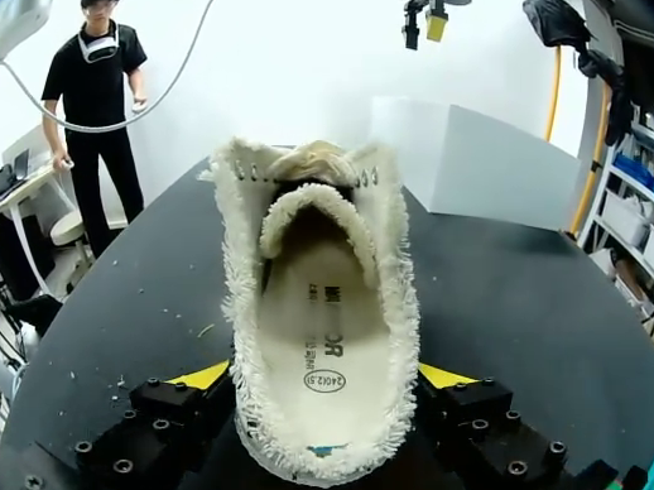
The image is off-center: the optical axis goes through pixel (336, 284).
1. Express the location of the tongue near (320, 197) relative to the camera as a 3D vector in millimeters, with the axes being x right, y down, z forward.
(-2, -34, 117)
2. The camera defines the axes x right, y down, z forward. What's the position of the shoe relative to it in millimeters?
(-3, 17, 134)
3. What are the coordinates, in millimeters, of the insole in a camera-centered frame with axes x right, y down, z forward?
(-1, 28, 123)
